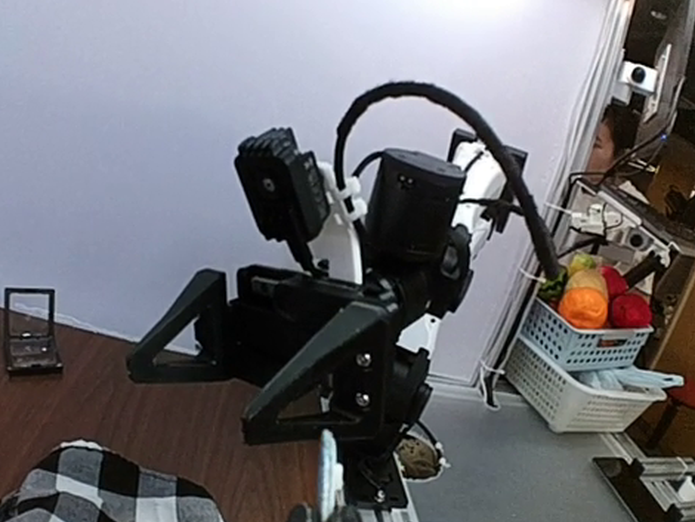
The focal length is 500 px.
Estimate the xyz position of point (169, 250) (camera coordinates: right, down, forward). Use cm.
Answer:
(-25.2, -1.5, 67.6)

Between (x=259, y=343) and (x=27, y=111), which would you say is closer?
(x=259, y=343)

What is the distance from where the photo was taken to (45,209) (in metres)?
0.628

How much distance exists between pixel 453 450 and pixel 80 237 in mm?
604

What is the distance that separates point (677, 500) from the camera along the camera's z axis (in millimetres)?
613

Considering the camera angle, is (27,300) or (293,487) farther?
(27,300)

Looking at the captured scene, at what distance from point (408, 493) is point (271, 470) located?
0.523 feet

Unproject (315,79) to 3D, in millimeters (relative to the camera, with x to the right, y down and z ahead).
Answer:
(-40, -240, 628)

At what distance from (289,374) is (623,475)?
27.12 inches

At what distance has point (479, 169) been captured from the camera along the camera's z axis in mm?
486

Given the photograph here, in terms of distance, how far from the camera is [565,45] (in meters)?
0.652

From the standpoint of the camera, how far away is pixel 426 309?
1.170 feet

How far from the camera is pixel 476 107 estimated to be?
0.668 m

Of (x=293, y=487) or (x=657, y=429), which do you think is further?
(x=657, y=429)

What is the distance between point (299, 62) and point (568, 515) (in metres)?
0.684

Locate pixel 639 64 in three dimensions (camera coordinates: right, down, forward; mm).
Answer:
(457, -305, 647)

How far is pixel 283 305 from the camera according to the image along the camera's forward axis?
259 mm

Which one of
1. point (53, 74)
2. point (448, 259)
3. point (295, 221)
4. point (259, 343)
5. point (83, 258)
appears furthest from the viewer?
point (83, 258)

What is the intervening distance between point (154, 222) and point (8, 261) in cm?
25.6

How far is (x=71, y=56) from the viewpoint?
568 mm

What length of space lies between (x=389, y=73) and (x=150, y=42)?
0.323 metres

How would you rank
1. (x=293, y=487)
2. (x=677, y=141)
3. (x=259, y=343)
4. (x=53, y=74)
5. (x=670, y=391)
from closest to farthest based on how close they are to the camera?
1. (x=259, y=343)
2. (x=293, y=487)
3. (x=53, y=74)
4. (x=670, y=391)
5. (x=677, y=141)

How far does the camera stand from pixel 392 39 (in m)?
0.623
